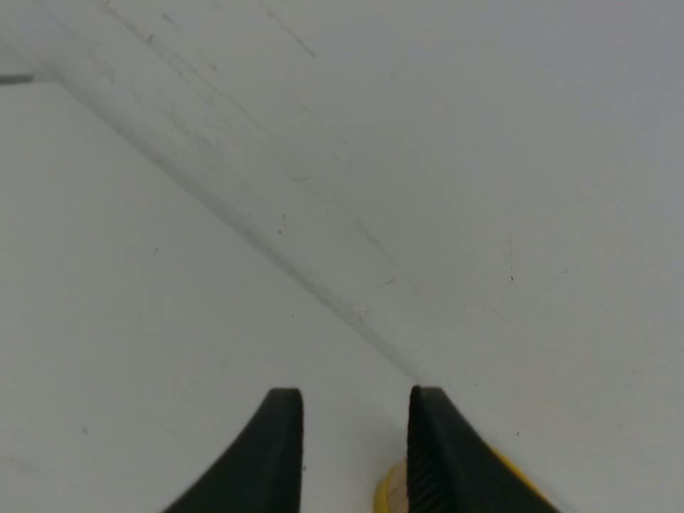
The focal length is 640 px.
From where the picture was taken, the spot at pixel <276, 63> is about 27 in away.
Along the camera's viewing axis, the spot at pixel <536, 28> is 26 in out.
Comparing how far the spot at pixel <291, 23> and the spot at pixel <27, 444> are from the camera, the nearer is the spot at pixel <27, 444>.
As for the spot at pixel <439, 420> and the spot at pixel <644, 166>, the farther away is the spot at pixel <644, 166>.
From the lens, the spot at pixel <527, 437> is about 34 in away.
